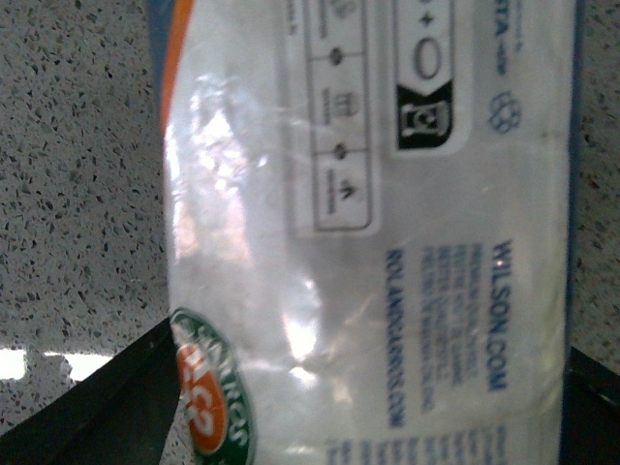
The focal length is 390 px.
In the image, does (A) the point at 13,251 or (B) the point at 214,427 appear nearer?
(B) the point at 214,427

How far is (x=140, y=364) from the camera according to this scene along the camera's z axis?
0.246ft

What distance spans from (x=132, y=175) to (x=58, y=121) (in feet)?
0.095

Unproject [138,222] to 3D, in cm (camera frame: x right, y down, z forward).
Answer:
(-5.5, -0.5, 12.2)

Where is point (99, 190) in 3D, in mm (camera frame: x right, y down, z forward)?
(-67, -15, 122)

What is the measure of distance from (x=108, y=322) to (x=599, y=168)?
160 millimetres

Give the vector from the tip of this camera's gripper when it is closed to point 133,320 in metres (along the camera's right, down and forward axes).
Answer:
(-0.066, 0.005, 0.026)

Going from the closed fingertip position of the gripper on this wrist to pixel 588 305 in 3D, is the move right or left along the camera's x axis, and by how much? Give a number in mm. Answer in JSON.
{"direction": "right", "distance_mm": 77}

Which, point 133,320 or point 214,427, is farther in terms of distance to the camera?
point 133,320

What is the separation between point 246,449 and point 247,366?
0.048 ft

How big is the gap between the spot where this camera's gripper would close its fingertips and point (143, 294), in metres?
0.067

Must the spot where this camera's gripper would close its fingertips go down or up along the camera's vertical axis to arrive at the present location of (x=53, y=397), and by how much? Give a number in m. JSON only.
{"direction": "down", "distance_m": 0.033}

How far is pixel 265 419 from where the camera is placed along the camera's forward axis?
6.4 centimetres

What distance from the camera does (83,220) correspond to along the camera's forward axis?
0.405 ft

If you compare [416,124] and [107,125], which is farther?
[107,125]

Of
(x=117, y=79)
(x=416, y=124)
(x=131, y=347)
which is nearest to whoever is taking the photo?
(x=416, y=124)

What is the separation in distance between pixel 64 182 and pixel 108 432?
0.089 m

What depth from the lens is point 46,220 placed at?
4.91 inches

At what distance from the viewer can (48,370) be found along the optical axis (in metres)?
0.131

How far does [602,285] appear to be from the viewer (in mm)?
116

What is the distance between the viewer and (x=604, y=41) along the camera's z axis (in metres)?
0.107

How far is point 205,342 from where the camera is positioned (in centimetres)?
6.5

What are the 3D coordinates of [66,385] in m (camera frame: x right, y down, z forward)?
(-0.084, 0.051, 0.131)

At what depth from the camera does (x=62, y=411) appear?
0.063m

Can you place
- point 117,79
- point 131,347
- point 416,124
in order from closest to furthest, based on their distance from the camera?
1. point 416,124
2. point 131,347
3. point 117,79

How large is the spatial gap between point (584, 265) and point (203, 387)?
0.375 ft
